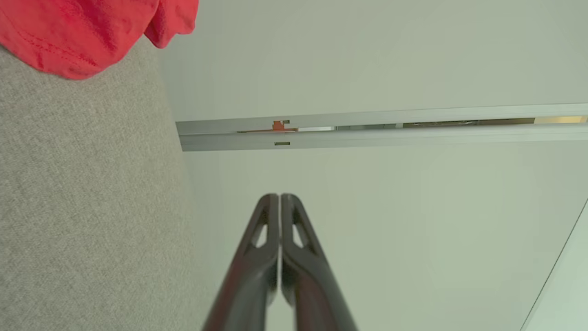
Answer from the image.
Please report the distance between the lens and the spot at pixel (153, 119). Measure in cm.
around 32.1 cm

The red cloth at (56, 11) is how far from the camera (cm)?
around 17.8 cm

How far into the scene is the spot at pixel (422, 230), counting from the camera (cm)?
around 87.1 cm

